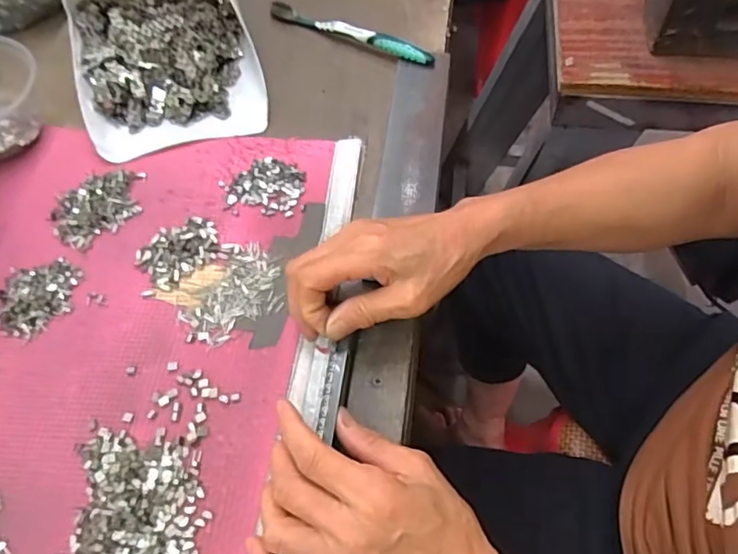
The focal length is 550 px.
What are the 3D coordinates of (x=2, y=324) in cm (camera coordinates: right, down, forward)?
(-25.9, 3.2, 41.0)

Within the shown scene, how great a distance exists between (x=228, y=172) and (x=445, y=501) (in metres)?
0.304

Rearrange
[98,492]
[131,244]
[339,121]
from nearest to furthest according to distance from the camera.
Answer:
[98,492]
[131,244]
[339,121]

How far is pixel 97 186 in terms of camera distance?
456 mm

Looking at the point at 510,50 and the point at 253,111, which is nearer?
the point at 253,111

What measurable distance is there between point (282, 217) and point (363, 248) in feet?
0.430

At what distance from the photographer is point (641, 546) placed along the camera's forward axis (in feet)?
1.298

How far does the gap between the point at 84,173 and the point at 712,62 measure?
0.602 m

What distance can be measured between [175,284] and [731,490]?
373 millimetres

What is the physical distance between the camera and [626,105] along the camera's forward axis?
55.0cm

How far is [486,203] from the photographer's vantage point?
358 millimetres

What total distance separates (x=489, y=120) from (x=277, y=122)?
0.600 metres

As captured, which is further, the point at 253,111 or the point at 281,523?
the point at 253,111

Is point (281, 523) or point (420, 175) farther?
point (420, 175)

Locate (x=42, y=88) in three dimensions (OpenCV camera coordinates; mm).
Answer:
(-299, -175, 515)

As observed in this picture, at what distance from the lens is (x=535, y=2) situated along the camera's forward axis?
0.748 meters

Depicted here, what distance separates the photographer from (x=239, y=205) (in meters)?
0.442

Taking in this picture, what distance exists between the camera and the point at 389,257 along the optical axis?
32.7cm

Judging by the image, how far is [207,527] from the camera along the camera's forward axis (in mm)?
342

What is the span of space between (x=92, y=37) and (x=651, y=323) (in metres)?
0.598

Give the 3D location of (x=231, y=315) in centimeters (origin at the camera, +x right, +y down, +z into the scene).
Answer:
(-9.8, 2.7, 40.2)

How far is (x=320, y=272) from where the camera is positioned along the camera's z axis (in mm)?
333

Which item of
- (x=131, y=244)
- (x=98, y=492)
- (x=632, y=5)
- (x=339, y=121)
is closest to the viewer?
(x=98, y=492)
